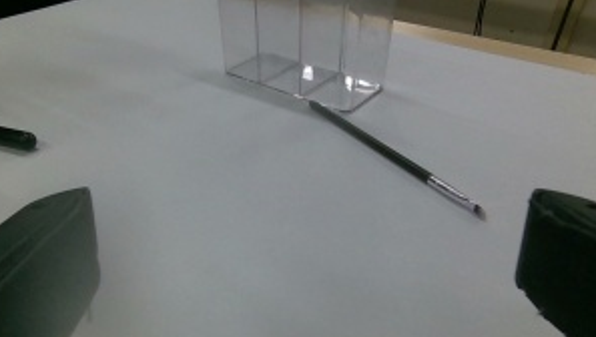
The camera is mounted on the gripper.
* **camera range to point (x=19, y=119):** 12.3 inches.
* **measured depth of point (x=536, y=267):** 3.4 inches.
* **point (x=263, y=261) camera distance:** 8.1 inches.
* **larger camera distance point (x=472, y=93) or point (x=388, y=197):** Point (x=472, y=93).
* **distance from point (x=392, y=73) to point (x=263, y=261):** 9.1 inches.
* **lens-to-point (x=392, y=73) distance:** 14.8 inches.
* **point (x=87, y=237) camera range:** 3.0 inches.
